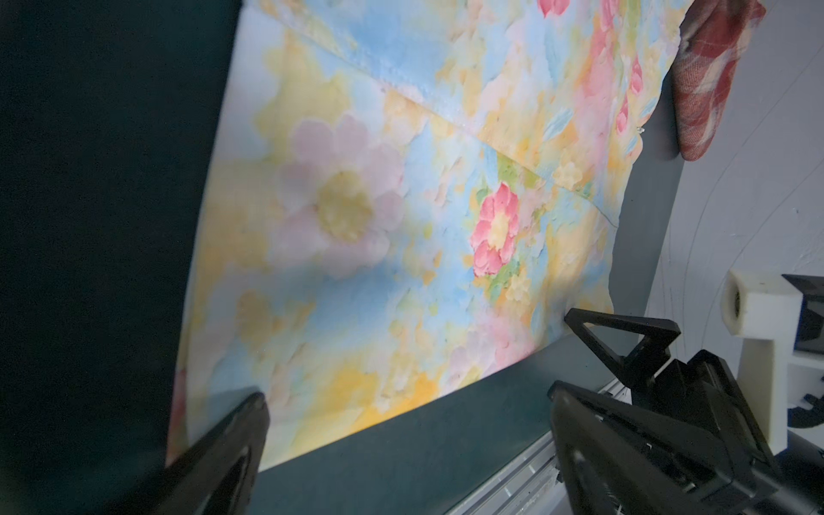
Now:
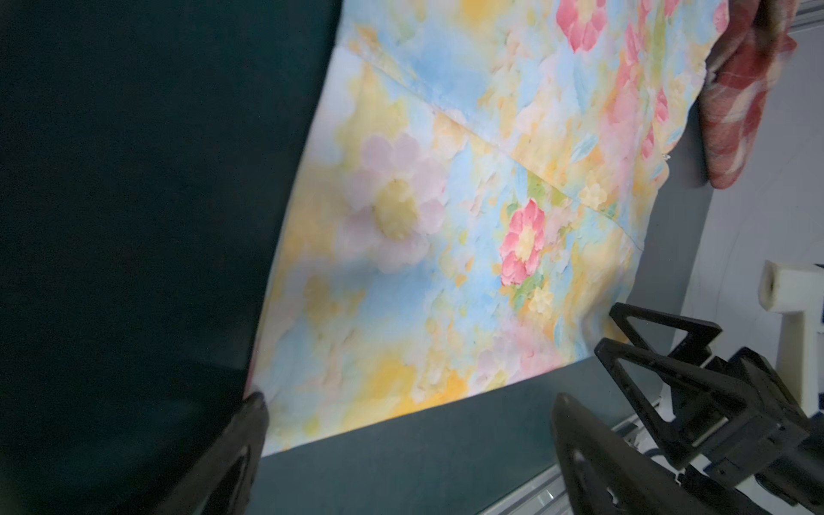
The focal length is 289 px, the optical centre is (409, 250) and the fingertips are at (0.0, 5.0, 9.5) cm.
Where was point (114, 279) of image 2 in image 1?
out of view
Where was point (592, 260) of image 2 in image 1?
[567, 241]
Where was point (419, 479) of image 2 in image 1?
[392, 485]
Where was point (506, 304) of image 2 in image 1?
[481, 296]
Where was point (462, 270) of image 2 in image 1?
[430, 266]
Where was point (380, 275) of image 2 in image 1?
[332, 281]
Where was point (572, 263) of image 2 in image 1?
[547, 246]
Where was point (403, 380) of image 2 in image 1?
[364, 390]
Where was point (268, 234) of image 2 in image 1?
[173, 250]
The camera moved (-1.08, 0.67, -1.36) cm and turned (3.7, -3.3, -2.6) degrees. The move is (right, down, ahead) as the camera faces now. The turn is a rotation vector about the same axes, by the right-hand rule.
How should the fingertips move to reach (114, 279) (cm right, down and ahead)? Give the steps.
In image 1: out of view, so can't triangulate
Depth ≈ 6.9 cm
Right of the camera = (x - centre x) · depth / focal length = (114 - 409) · 6.9 / 289 = -7.0 cm
Down from the camera = (y - centre y) · depth / focal length = (279 - 250) · 6.9 / 289 = 0.7 cm
From the fingertips = (right, down, depth) - fingertips = (-7.0, 0.7, 6.9) - (0.0, 5.0, 9.5) = (-7.0, -4.3, -2.6) cm
Would closing now pinch that exact spot? no
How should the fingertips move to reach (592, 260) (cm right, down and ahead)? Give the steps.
In image 1: (567, 241)
Lens distortion: small
With the camera's turn undone = (567, 241) rotated by (-3.7, 3.3, 2.6) degrees = (589, 267)
Disparity in y = 267 - 260 = 7 px, too small to triangulate
Depth ≈ 23.2 cm
Right of the camera = (x - centre x) · depth / focal length = (592 - 409) · 23.2 / 289 = 14.7 cm
Down from the camera = (y - centre y) · depth / focal length = (260 - 250) · 23.2 / 289 = 0.8 cm
From the fingertips = (right, down, depth) - fingertips = (14.7, 0.8, 23.2) - (0.0, 5.0, 9.5) = (14.7, -4.2, 13.7) cm
Would closing now pinch that exact spot? no
